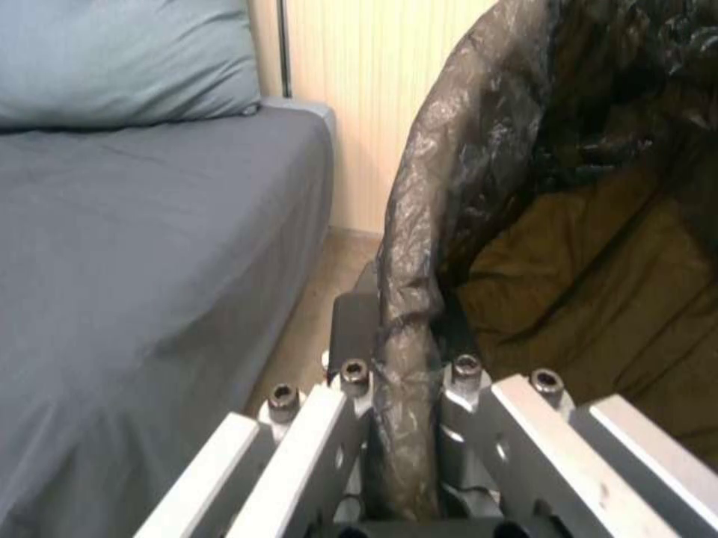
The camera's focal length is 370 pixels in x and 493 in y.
Euclidean distance point (63, 404) to point (39, 441) (millimeters)	22
point (28, 395) depth (from camera) (millimeters)	274
point (61, 140) camera range (millimeters)	660
sensor-to-point (131, 305) distance (millimeters)	347
point (39, 441) depth from viewpoint (millimeters)	260
sensor-to-point (93, 373) distance (millimeters)	294
